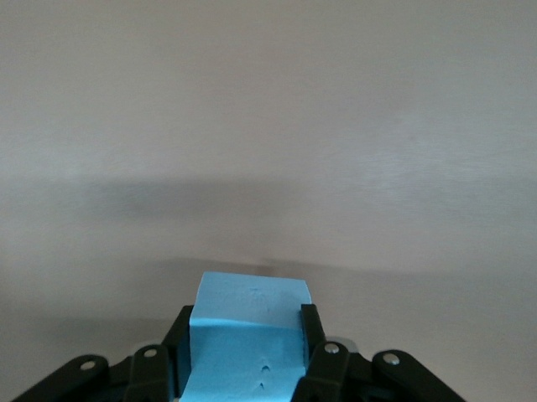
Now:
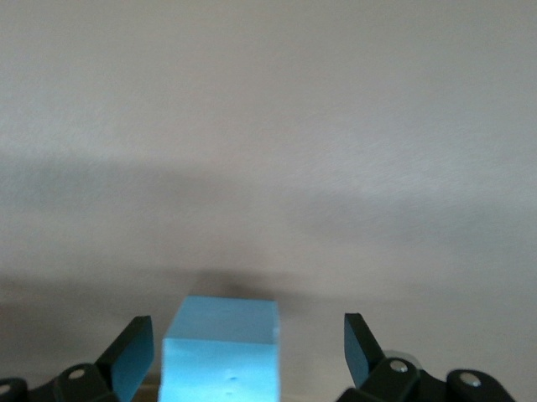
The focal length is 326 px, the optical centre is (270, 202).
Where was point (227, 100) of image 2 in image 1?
[83, 173]
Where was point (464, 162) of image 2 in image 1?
[302, 201]
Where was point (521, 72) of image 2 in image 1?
[346, 109]
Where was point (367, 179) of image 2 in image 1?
[211, 227]
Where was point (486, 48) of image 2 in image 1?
[308, 92]
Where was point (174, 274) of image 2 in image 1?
[59, 323]
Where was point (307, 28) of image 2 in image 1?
[141, 101]
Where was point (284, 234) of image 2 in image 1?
[144, 282]
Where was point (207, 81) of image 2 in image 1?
[64, 159]
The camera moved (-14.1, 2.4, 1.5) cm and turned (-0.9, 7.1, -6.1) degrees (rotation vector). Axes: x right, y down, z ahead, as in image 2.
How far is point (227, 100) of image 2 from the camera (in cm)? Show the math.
Match in image 1: (83, 173)
Lens distortion: small
Without the rotation = (83, 173) rotated by (0.9, -7.1, 6.1) degrees = (29, 141)
Parallax in x = 29 - 227 = -198 px
Pixels from centre = 29 - 270 = -241 px
Depth = (focal length × move right - pixels from centre × move ahead) / parallax = (326 × (-14.1) - (-241) × 1.5) / (-198) = (-4596.6 - (-361.5)) / (-198) = -4235.1 / (-198) = 21.4 cm
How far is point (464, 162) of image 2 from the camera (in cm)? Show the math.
Match in image 1: (302, 201)
Lens distortion: small
Without the rotation = (302, 201) rotated by (0.9, -7.1, 6.1) degrees = (262, 197)
Parallax in x = 262 - 464 = -202 px
Pixels from centre = 262 - 270 = -8 px
Depth = (focal length × move right - pixels from centre × move ahead) / parallax = (326 × (-14.1) - (-8) × 1.5) / (-202) = (-4596.6 - (-12)) / (-202) = -4584.6 / (-202) = 22.7 cm
